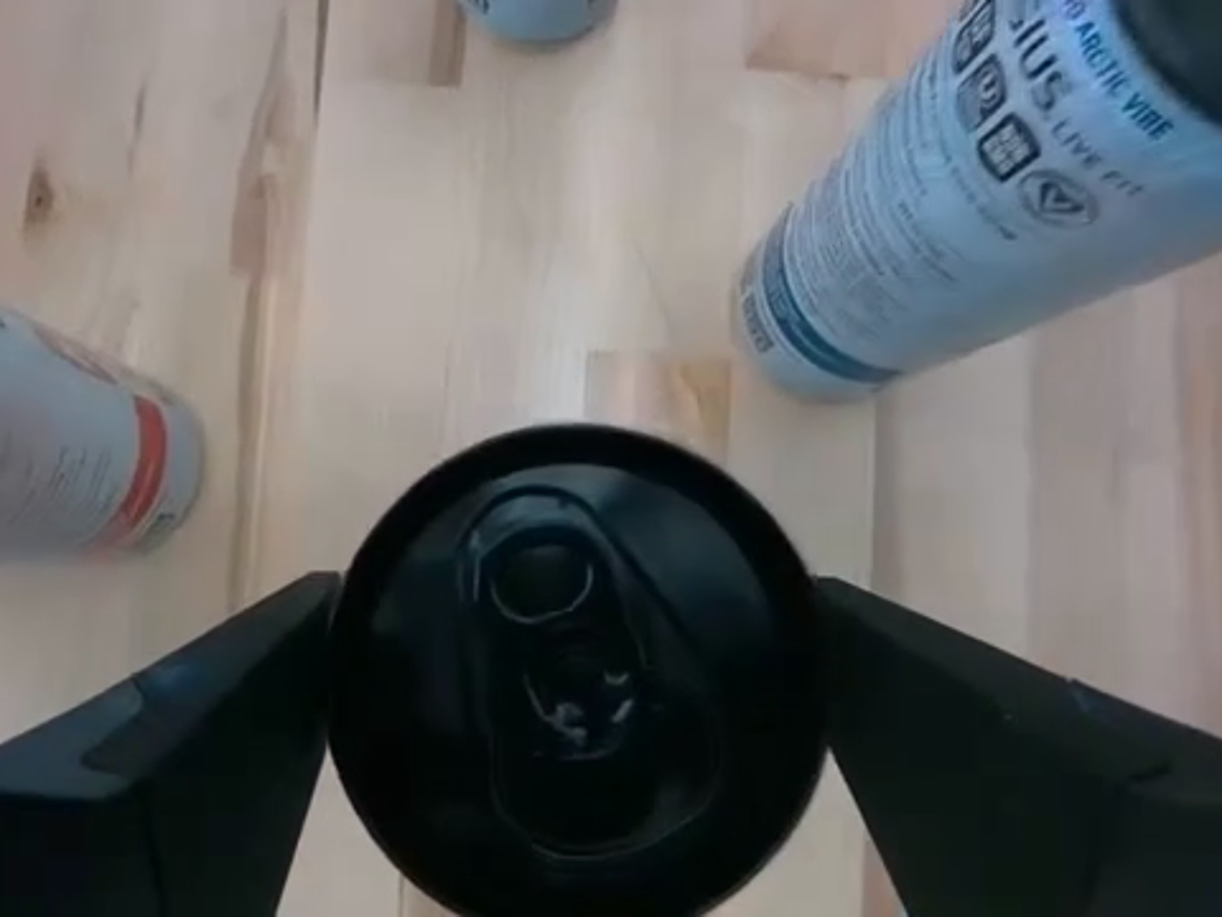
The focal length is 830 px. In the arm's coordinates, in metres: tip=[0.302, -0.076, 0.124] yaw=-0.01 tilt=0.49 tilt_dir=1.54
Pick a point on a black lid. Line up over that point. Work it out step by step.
Black lid: pixel (579, 729)
Going straight down, the gripper lands at: (574, 610)
Error right in the picture ≈ -0.001 m
Error up in the picture ≈ -0.012 m
Picture right, in the arm's axes = (cos(yaw), sin(yaw)) = (cos(-0.01), sin(-0.01)) = (1.000, -0.010)
Picture up, in the arm's axes = (-sin(yaw), cos(yaw)) = (0.010, 1.000)
Move = error right × picture right + error up × picture up = -0.001 × (1.000, -0.010) + (-0.012) × (0.010, 1.000) = (-0.001, -0.012) m
New position = tip + move = (0.302, -0.076) + (-0.001, -0.012) = (0.301, -0.088) m
Length of the move = √((-0.001)² + (-0.012)²) = 0.012 m
Lined up before moving (within 0.02 m)? 0.012 < 0.02, so yes
